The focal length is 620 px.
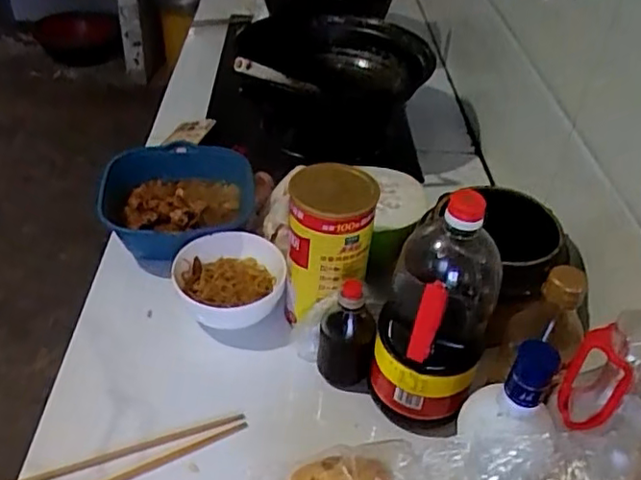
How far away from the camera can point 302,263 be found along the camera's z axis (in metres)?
0.74

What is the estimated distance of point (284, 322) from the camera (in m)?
0.78

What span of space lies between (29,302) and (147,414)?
1.13m

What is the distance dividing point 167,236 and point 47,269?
103.4 cm

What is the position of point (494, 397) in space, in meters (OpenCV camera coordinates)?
(0.155, 0.140, 0.545)

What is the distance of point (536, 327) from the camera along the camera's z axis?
56.9cm

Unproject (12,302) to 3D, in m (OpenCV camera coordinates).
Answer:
(-0.823, 0.168, 1.652)

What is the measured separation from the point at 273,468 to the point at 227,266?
29.6 centimetres

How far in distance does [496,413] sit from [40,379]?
1285mm

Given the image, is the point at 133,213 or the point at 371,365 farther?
the point at 133,213

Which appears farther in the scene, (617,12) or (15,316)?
(15,316)

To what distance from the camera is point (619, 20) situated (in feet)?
2.38

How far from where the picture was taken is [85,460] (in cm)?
63.5

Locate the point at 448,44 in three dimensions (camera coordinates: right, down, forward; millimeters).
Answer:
(381, -583, 1831)

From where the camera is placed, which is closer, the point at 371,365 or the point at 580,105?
the point at 371,365

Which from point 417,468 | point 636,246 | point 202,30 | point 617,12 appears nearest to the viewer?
point 417,468

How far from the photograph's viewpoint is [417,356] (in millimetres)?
632

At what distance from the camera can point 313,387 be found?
28.81 inches

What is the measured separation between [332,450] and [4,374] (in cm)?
120.8

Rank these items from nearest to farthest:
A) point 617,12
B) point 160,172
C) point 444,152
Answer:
point 617,12 → point 160,172 → point 444,152

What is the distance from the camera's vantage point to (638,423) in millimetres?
508

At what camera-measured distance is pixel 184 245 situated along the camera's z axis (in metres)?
0.83

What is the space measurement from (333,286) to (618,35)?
0.46 m
